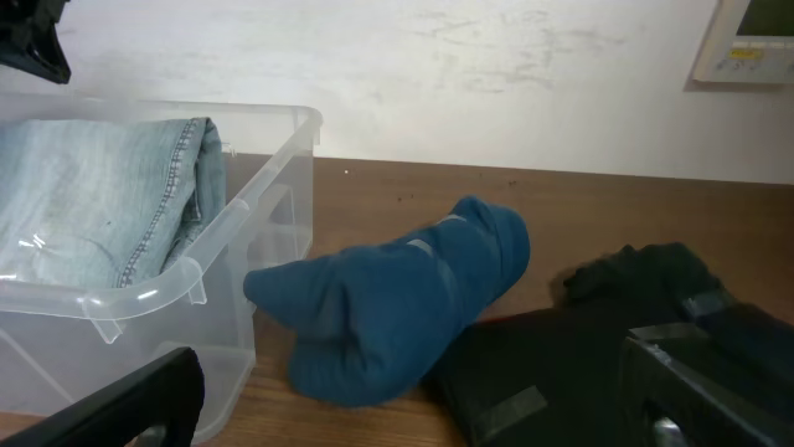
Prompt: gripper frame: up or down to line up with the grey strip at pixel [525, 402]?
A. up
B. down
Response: B

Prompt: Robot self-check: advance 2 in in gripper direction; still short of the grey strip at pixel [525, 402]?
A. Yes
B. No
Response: A

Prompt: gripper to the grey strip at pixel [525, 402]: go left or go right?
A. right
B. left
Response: A

